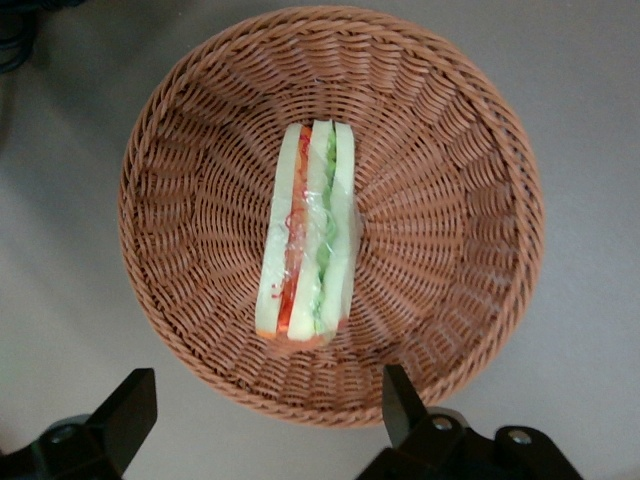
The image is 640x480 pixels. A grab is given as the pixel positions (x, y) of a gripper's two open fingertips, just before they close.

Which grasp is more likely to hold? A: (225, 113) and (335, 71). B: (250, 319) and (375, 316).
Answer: B

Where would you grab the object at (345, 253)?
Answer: [[232, 269], [381, 283]]

